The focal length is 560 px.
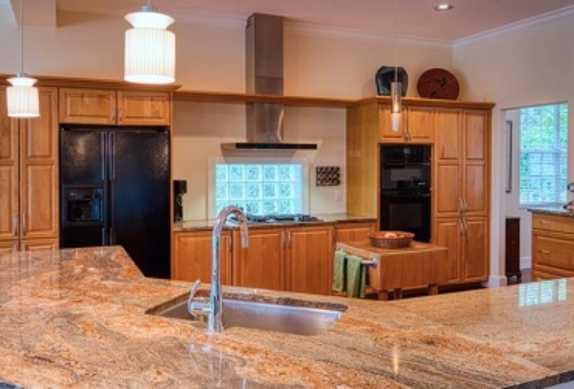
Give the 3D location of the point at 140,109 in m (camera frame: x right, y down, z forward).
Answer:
(-1.26, -0.74, 4.79)

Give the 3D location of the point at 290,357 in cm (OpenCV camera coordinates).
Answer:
(1, 44, 154)

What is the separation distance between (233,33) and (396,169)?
218cm

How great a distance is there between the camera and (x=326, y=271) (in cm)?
565

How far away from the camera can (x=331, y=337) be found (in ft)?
5.59

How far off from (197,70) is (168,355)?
14.1 ft

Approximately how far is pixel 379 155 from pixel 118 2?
2.92 metres

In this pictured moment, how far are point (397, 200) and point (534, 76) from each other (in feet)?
6.12

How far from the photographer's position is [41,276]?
259cm

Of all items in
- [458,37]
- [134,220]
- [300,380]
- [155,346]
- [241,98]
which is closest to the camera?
[300,380]

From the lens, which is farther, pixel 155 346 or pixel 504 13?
pixel 504 13

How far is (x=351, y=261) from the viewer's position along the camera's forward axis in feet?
14.1

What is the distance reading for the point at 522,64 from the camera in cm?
589

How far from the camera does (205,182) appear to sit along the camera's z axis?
568 centimetres

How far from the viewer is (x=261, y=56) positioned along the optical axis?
5469 millimetres

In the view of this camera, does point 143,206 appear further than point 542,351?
Yes

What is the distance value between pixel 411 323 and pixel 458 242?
15.1 feet

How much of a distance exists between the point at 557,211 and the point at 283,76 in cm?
282

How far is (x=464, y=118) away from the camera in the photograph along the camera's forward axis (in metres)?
6.21

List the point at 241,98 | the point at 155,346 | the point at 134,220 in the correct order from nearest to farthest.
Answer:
the point at 155,346
the point at 134,220
the point at 241,98

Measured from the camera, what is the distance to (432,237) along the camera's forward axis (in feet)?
19.9

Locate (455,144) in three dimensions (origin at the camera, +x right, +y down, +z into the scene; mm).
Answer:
(1833, -550, 6163)

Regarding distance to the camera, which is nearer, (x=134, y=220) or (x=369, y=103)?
(x=134, y=220)
